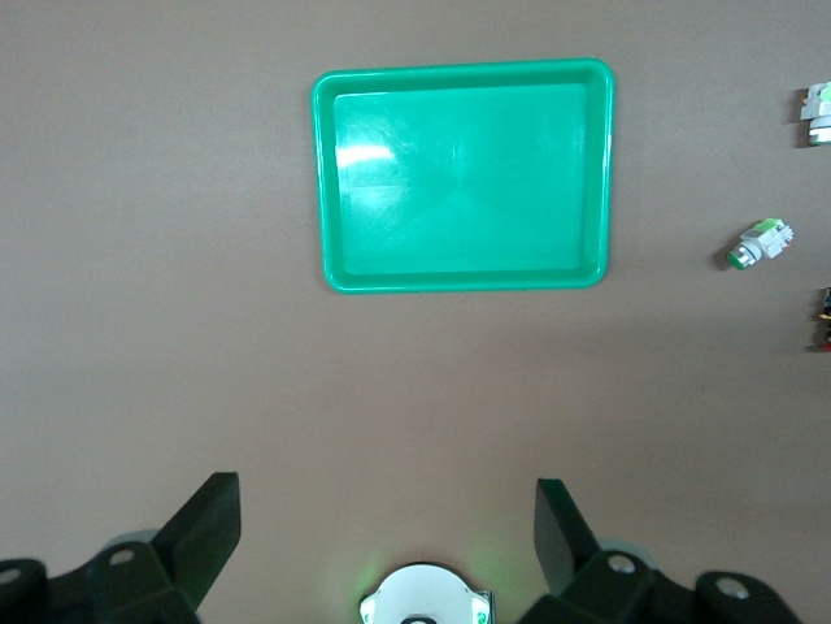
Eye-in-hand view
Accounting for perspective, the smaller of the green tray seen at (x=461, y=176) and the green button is the green button.
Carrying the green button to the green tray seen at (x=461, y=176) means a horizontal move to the left in the frame.
